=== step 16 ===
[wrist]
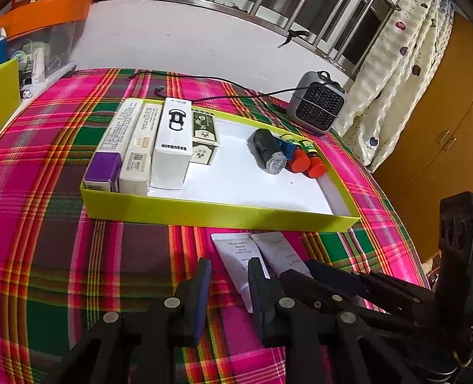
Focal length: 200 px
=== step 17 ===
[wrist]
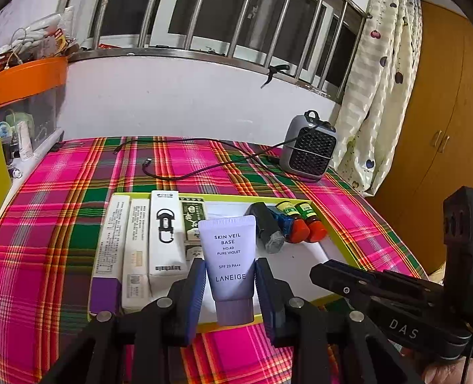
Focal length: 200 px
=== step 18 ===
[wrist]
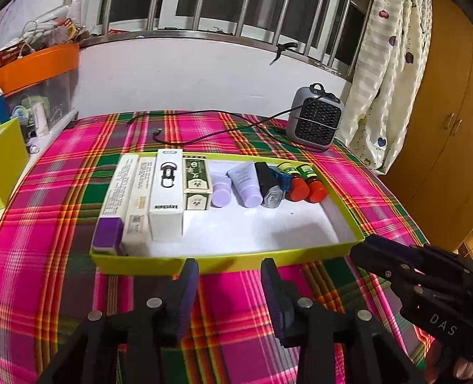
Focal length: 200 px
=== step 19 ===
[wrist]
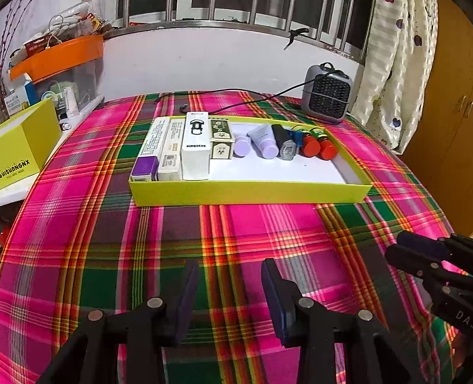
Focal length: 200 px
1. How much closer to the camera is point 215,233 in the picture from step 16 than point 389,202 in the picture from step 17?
76.5 centimetres
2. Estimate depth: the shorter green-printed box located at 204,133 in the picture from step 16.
19.4 centimetres
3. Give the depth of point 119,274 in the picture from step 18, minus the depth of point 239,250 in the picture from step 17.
3.0 centimetres
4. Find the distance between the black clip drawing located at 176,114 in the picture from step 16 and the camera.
18.4 centimetres
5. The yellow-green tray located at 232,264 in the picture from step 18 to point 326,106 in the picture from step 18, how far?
37.8 centimetres
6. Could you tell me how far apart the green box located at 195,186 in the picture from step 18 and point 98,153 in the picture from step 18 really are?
21.3 centimetres
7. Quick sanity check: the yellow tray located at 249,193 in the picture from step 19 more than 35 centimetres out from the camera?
No
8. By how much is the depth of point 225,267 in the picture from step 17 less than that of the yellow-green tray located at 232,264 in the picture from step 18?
5.1 centimetres
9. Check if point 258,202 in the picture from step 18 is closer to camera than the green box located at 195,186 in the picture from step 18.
No
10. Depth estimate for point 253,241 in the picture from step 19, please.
18.2 centimetres
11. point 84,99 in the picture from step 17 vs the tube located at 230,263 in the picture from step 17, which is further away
Point 84,99 in the picture from step 17
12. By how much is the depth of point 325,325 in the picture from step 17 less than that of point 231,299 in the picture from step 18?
10.0 centimetres
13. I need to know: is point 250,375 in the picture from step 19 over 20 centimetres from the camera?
No
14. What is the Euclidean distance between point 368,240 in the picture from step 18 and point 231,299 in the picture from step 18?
12.4 centimetres
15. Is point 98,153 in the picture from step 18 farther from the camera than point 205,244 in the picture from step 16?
Yes
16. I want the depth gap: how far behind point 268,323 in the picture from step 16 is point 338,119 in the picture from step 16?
74.2 centimetres
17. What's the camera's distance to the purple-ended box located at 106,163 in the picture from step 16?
12.3 centimetres
